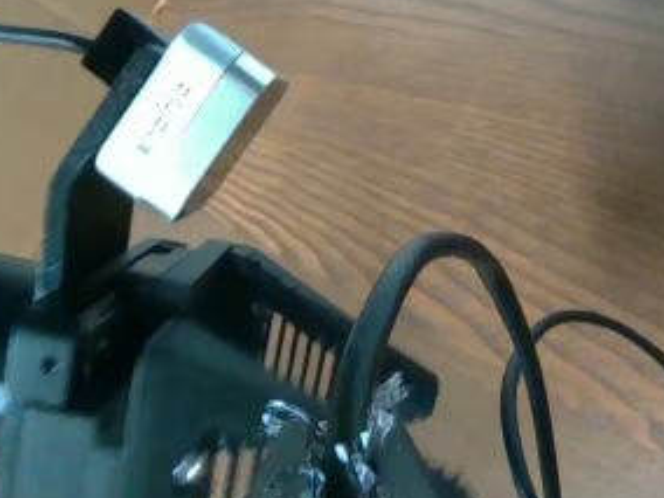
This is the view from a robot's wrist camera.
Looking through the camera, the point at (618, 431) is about 35 cm away.
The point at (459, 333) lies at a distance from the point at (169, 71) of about 30 cm.
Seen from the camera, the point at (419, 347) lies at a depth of 44 cm.
